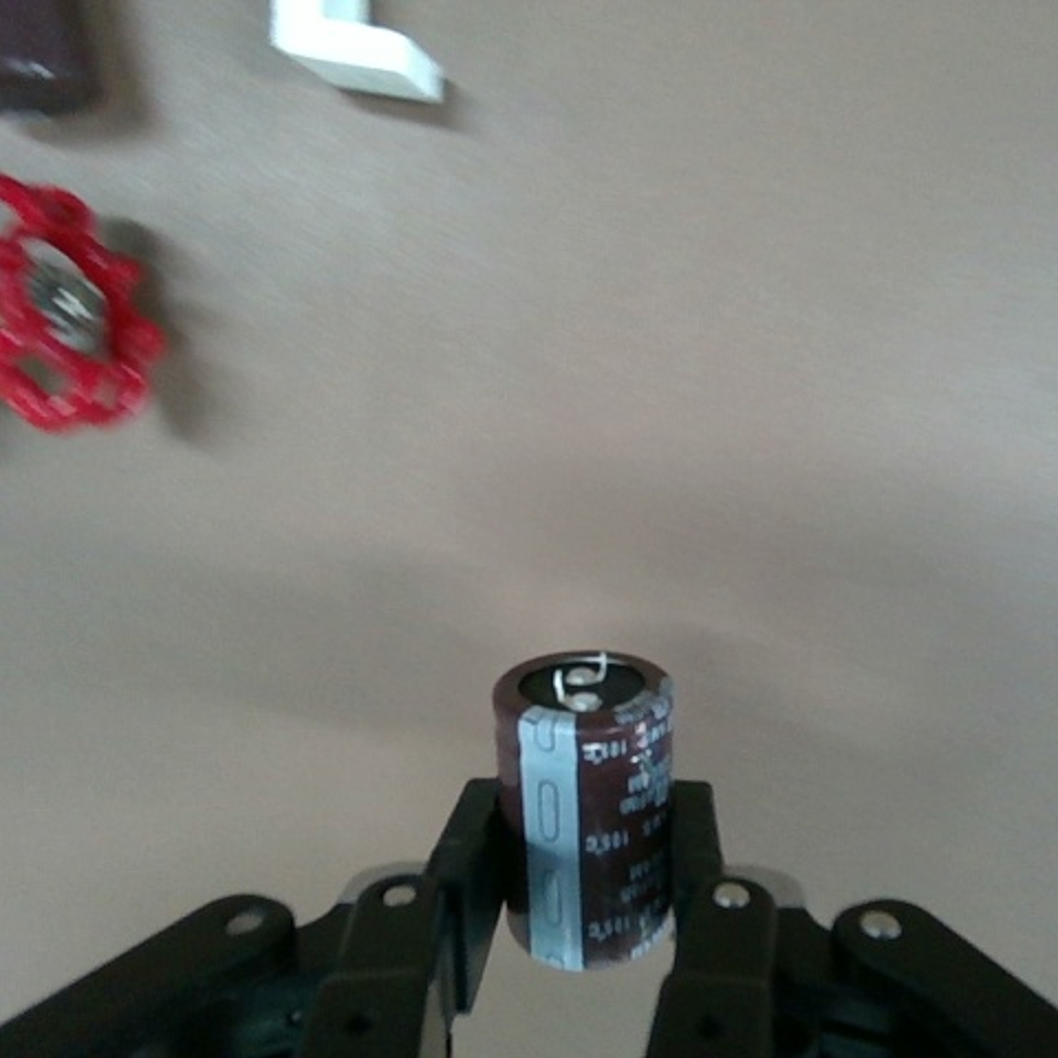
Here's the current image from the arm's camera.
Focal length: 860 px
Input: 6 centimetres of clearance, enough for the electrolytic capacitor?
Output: yes
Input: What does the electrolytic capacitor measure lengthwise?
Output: I make the electrolytic capacitor about 5.3 centimetres.
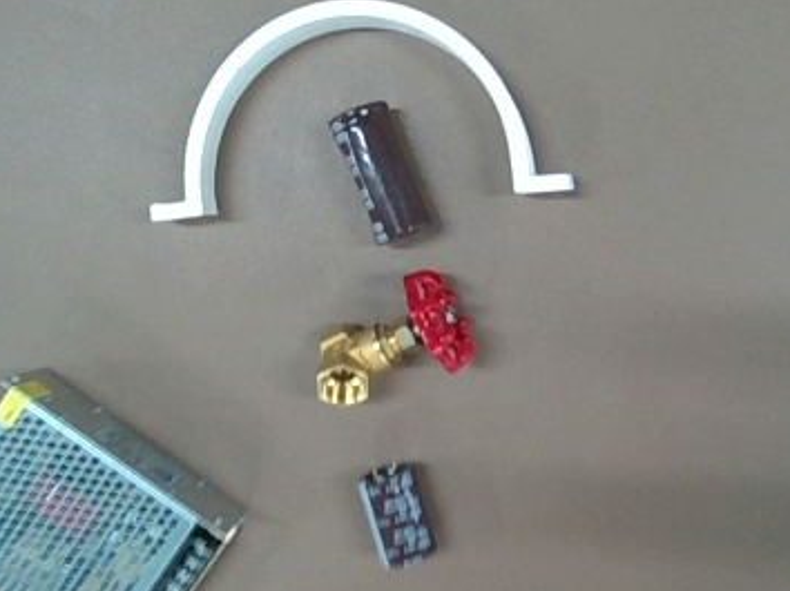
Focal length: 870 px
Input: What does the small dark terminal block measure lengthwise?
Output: I make the small dark terminal block about 5.0 centimetres.
